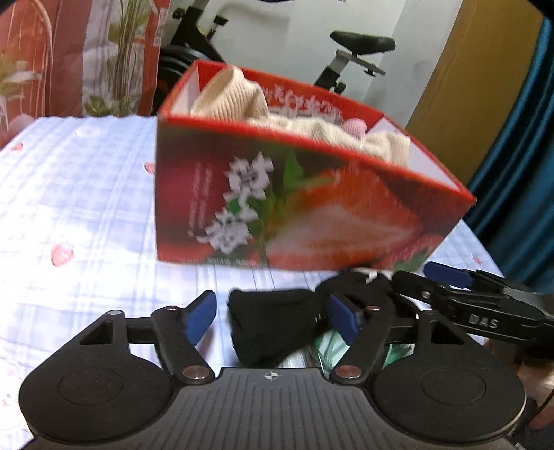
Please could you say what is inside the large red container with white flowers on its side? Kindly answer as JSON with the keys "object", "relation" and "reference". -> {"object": "cream cloth", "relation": "in", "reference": "red container"}
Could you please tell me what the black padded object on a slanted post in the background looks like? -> It looks like the seat of an exercise bike.
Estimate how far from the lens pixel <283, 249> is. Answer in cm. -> around 22 centimetres
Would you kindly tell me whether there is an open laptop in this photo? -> No, there isn't.
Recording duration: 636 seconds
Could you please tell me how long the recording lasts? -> The recording lasts 636 seconds.
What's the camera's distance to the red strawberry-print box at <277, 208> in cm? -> around 18 centimetres
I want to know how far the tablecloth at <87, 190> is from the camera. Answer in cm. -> around 23 centimetres
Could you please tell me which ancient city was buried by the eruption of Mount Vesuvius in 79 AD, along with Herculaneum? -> Pompeii
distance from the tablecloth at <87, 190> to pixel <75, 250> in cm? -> around 9 centimetres
